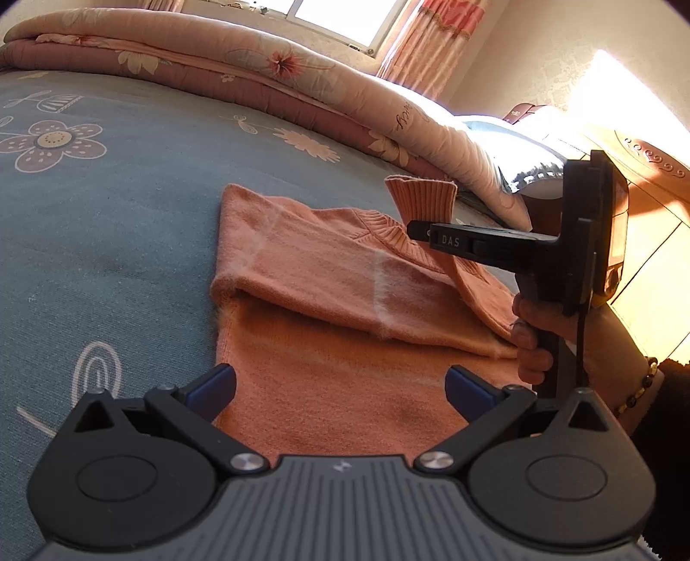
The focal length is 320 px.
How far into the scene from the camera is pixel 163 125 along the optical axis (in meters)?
0.39

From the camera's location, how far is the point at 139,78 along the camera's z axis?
1.825 feet

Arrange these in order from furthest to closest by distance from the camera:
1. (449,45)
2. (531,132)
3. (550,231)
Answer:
(449,45), (531,132), (550,231)

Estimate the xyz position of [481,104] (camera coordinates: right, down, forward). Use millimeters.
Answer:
(956, -1282, 1784)

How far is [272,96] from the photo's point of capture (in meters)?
0.67

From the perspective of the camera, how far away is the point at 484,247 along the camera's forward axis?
186mm

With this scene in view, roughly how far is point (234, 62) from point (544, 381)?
83.9 centimetres

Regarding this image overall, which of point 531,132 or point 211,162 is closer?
point 211,162

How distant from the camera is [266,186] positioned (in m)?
0.37

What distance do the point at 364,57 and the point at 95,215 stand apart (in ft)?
7.73

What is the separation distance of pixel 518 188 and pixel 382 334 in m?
0.86

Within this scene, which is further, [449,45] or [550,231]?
[449,45]

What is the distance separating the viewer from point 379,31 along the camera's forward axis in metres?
1.80

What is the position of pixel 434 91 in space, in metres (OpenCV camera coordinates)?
(0.666, -1.427, 1.907)

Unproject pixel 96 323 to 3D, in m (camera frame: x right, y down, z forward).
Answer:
(-0.141, 0.019, 0.145)

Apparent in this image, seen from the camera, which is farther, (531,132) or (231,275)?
(531,132)

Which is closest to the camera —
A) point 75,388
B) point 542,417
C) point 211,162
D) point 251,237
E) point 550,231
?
point 542,417

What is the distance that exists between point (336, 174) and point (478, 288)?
0.30 m

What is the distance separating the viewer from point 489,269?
527 mm

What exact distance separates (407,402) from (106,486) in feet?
0.65

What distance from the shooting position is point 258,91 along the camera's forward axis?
65.9 centimetres

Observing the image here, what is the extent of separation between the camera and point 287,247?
0.27m

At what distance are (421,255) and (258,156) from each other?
27.4 cm
